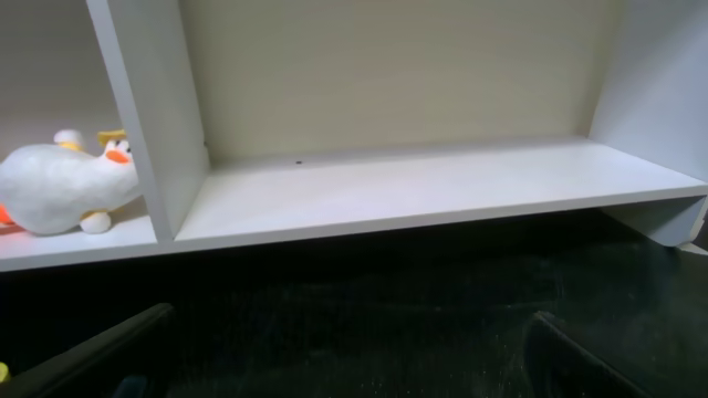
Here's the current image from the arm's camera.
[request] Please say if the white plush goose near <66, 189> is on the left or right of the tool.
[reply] left
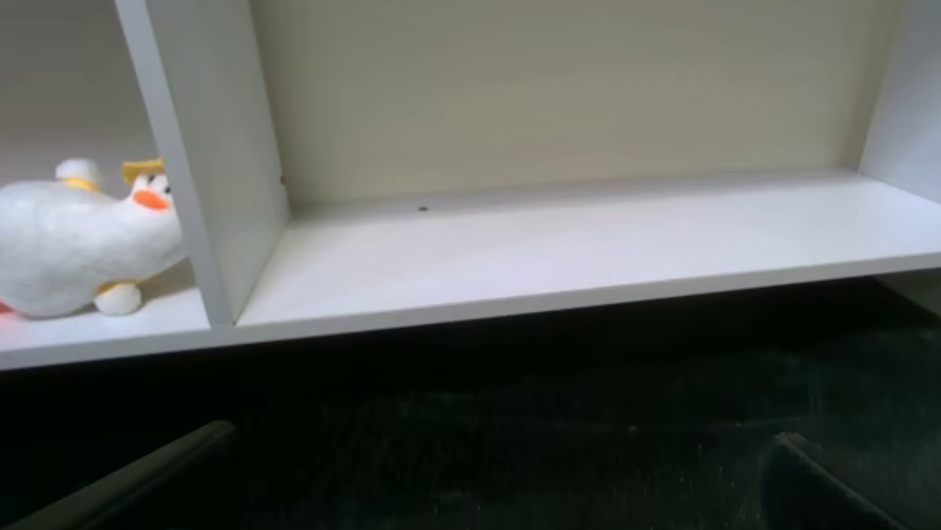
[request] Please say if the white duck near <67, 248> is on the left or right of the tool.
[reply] left
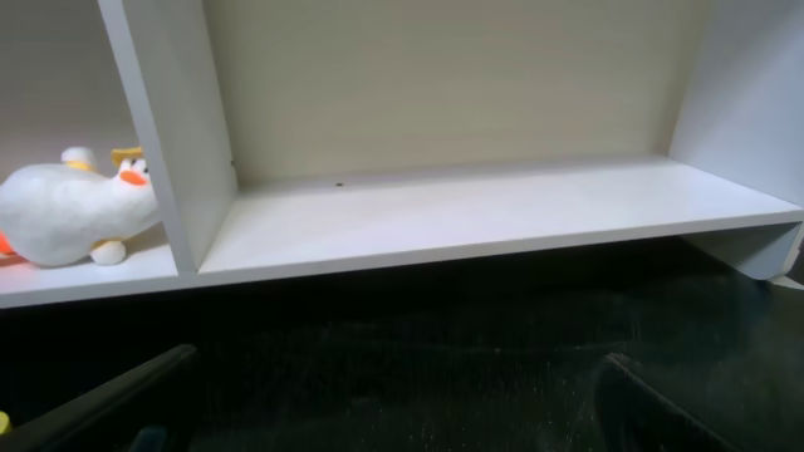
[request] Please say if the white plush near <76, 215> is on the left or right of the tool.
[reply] left
